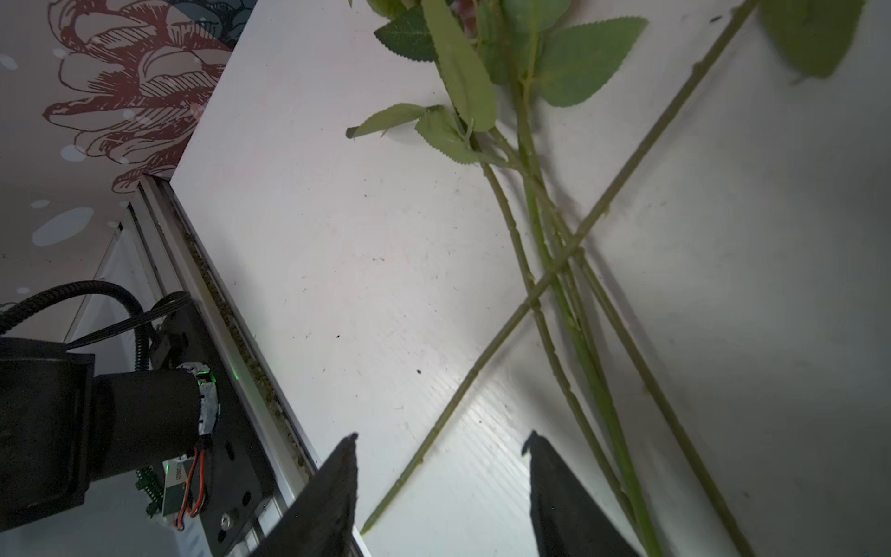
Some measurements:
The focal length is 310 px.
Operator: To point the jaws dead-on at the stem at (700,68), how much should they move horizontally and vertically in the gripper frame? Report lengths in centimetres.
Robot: right 11.3 centimetres, then up 10.1 centimetres
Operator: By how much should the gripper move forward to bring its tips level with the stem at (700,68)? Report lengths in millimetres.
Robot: about 94 millimetres
